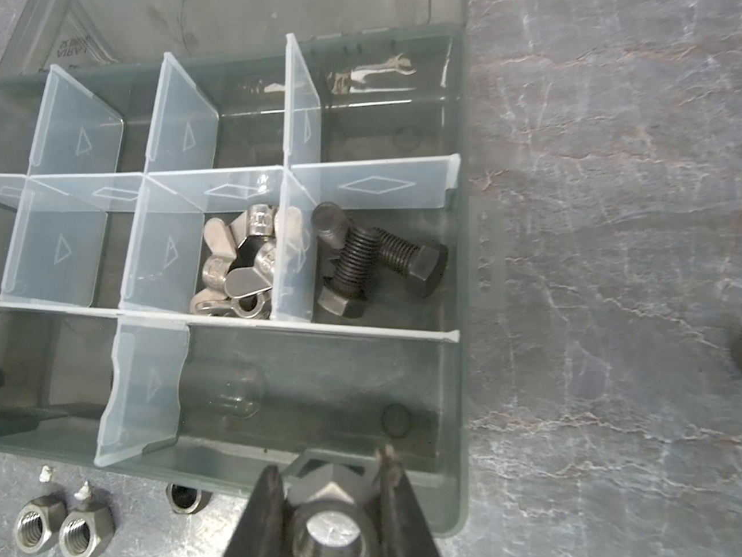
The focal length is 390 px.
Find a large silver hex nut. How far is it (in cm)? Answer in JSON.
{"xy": [88, 529], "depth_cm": 21.8}
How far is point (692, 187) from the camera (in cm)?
18.3
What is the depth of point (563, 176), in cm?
19.8
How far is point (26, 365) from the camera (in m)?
0.250
